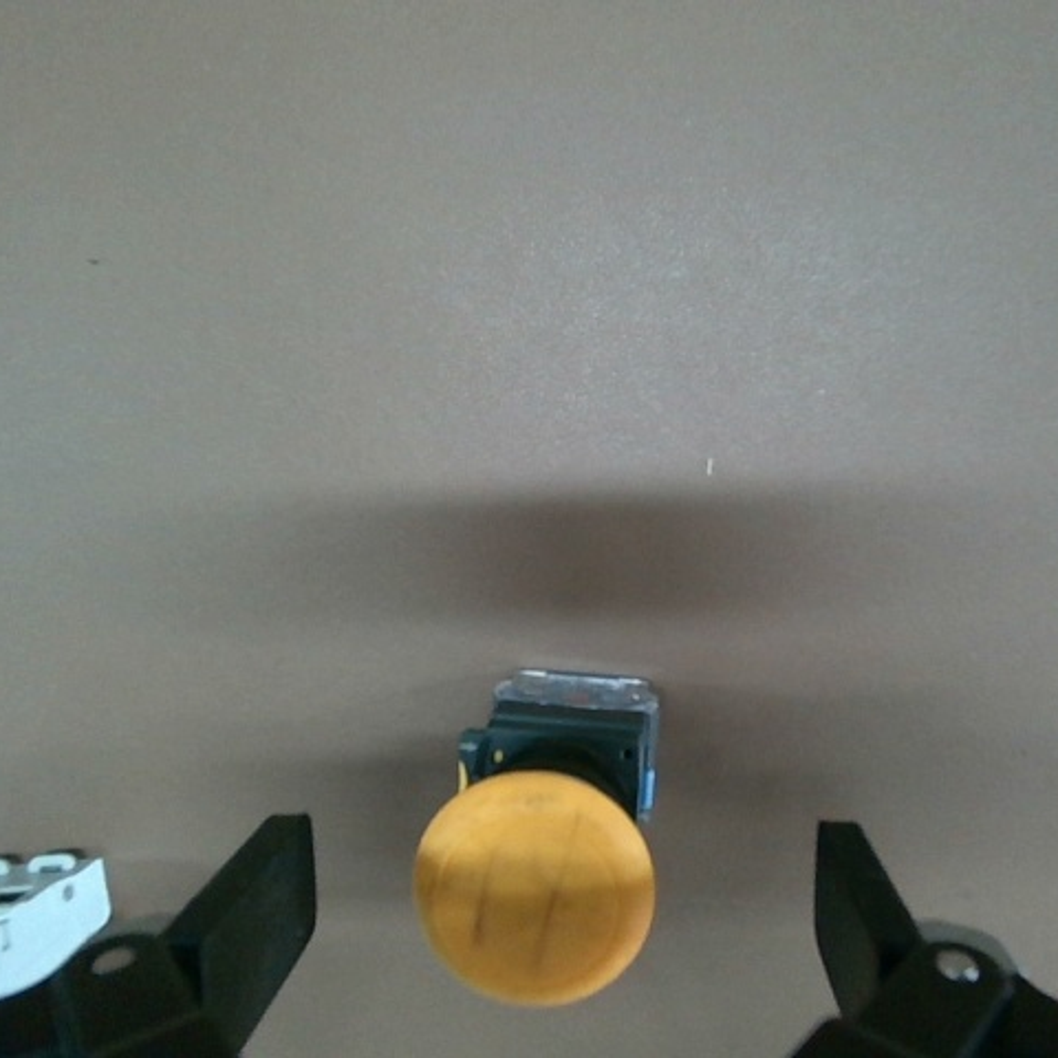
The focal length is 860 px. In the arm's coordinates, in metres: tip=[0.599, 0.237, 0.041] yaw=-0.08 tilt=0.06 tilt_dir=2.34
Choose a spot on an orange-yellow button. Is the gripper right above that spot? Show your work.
Orange-yellow button: pixel (532, 889)
Spot straight below the gripper: (573, 842)
Offset right in the image ≈ -0.004 m
Offset up in the image ≈ 0.007 m, after correcting for the viewing angle (in raw pixels, the point is below the landing spot)
Image right, in the arm's axes = (cos(yaw), sin(yaw)) = (cos(-0.08), sin(-0.08)) = (0.997, -0.080)
Image up, in the arm's axes = (-sin(yaw), cos(yaw)) = (0.080, 0.997)
Move = offset right × image right + offset up × image up = -0.004 × (0.997, -0.080) + 0.007 × (0.080, 0.997) = (-0.003, 0.007) m
New position = tip + move = (0.599, 0.237) + (-0.003, 0.007) = (0.596, 0.244) m
Distance to move = √((-0.003)² + 0.007²) = 0.008 m
Lined up (within 0.02 m)? 0.008 < 0.02, so yes
